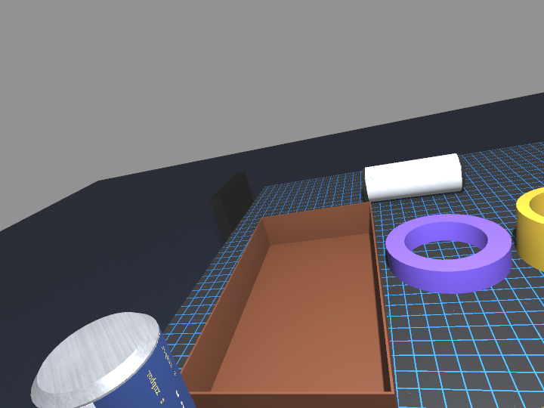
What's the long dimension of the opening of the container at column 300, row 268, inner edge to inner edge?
267 mm

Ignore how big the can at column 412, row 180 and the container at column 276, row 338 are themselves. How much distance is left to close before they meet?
80 mm

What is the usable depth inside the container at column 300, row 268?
43 mm

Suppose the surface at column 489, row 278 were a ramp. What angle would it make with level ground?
90 deg

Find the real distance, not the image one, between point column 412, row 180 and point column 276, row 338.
300 mm

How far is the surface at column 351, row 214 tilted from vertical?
0 deg

